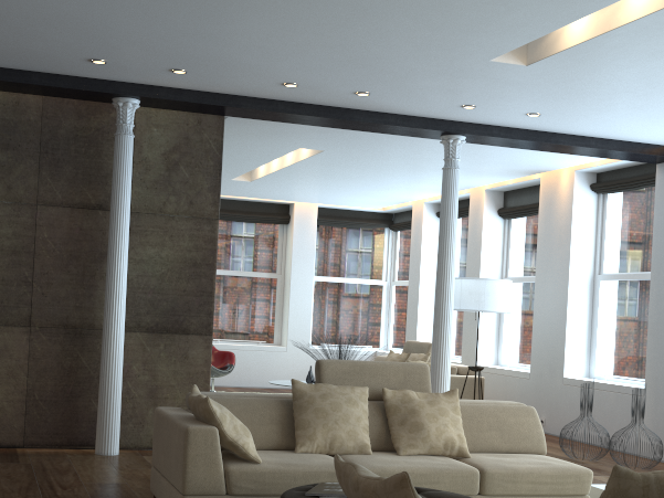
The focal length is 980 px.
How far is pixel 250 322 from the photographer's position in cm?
1584

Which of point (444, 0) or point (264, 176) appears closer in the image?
point (444, 0)

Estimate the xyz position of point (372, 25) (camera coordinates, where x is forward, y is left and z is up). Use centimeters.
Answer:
(606, -24, 135)

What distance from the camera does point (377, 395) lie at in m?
6.33

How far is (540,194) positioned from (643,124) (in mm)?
3326

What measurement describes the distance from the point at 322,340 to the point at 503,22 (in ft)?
35.4

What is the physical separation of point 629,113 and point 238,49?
3.40 m

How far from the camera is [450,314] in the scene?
8.83 m

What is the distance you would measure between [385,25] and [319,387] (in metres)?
2.24

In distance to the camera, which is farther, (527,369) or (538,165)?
(527,369)

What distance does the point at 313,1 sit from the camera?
564 cm

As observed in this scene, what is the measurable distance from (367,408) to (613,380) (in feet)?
18.0

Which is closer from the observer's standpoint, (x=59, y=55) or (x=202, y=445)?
(x=202, y=445)

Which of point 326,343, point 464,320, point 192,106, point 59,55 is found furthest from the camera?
point 326,343

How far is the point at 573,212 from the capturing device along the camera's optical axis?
11.3 meters

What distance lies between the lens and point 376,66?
23.1ft

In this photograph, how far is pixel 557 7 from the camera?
560 cm

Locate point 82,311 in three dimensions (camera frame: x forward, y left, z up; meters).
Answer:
(8.02, 2.08, -0.52)

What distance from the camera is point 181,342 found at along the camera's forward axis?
8.29 meters

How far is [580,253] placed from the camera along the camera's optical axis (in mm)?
11277

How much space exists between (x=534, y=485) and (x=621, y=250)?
561 cm

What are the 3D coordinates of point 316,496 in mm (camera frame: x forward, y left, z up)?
(4659, 73, -1191)

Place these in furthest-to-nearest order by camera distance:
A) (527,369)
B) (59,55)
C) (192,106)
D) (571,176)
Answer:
1. (527,369)
2. (571,176)
3. (192,106)
4. (59,55)
